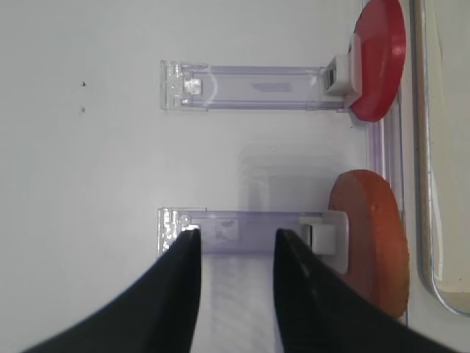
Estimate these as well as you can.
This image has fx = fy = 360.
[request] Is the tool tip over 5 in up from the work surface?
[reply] Yes.
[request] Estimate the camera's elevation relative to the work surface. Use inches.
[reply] 11.1
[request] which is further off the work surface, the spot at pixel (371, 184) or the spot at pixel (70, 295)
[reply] spot at pixel (371, 184)
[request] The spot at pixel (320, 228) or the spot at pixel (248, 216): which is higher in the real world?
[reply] spot at pixel (320, 228)
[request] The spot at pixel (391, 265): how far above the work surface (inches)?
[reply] 3.9
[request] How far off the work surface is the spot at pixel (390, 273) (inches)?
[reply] 3.8
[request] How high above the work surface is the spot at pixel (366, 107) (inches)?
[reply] 1.7
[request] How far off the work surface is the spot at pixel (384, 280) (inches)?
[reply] 3.8
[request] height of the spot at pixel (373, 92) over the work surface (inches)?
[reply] 2.2
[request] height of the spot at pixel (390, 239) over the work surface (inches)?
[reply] 3.8
